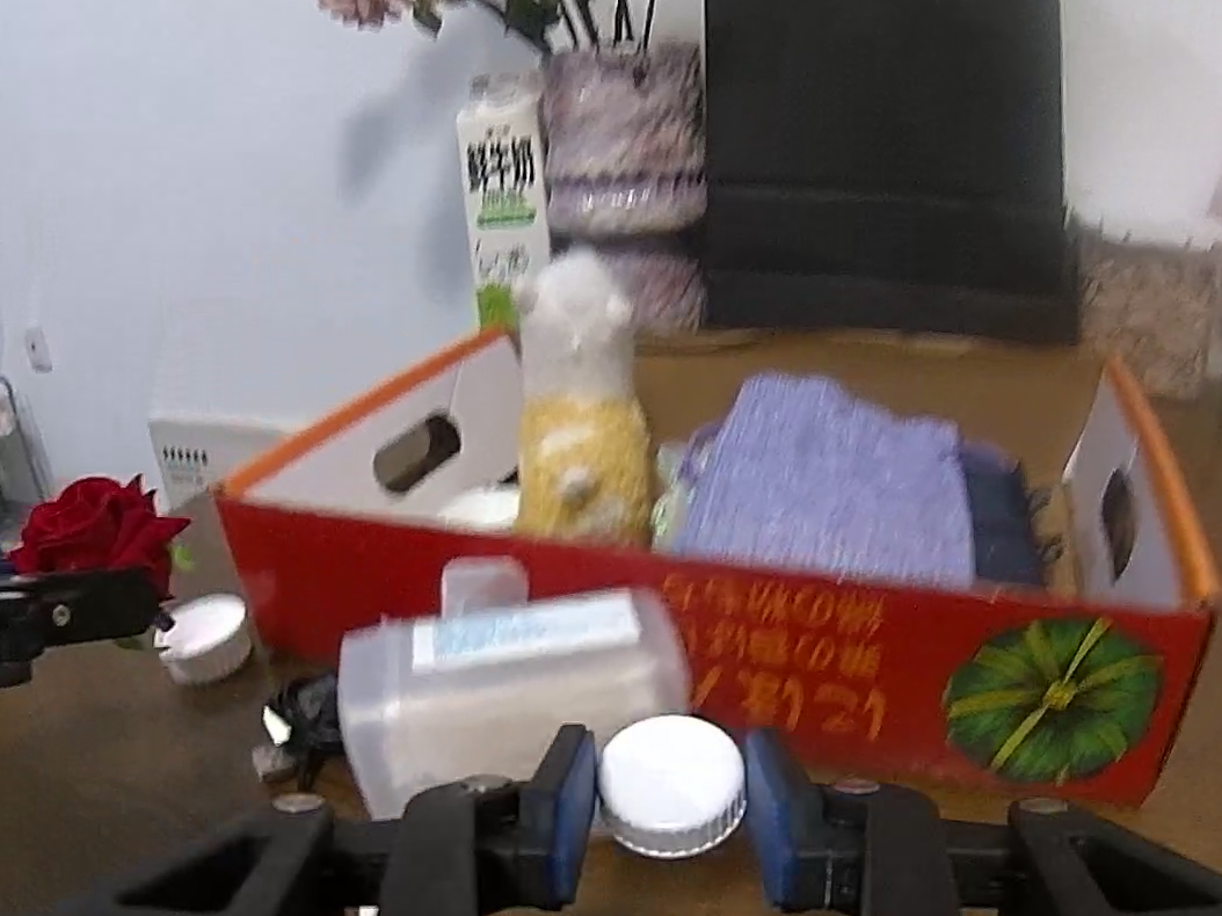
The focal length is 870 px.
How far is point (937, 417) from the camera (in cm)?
41.5
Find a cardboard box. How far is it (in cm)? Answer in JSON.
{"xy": [1064, 687], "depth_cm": 20.8}
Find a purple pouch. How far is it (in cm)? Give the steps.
Location: (807, 477)
Edge pixels: (691, 456), (967, 498)
Span in the image = √((967 − 691)² + (498 − 456)²) = 279 px
Actual span ≈ 10.2 cm
Distance = focal length × actual span ÷ span in the image = 870 × 10.2 ÷ 279 = 31.8 cm
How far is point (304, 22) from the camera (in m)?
0.771
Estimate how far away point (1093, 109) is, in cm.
54.1
